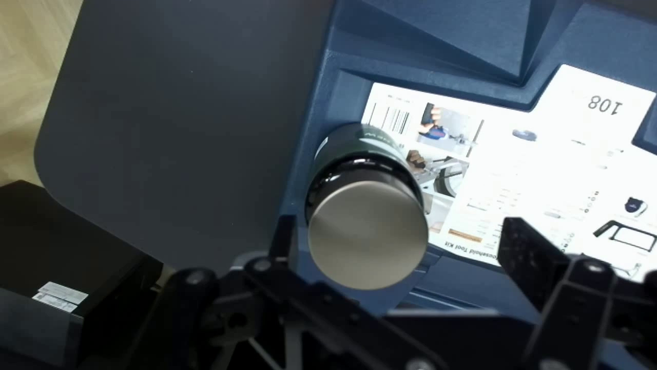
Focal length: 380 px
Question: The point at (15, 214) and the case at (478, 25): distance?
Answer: 54 in

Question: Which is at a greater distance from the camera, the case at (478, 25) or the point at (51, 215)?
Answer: the point at (51, 215)

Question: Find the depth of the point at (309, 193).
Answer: 8 in

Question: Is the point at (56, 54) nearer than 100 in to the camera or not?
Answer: yes

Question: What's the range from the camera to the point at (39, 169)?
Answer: 15 in

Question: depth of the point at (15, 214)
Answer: 45 in

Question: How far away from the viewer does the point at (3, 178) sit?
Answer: 50 in

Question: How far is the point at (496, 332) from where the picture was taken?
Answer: 4 in

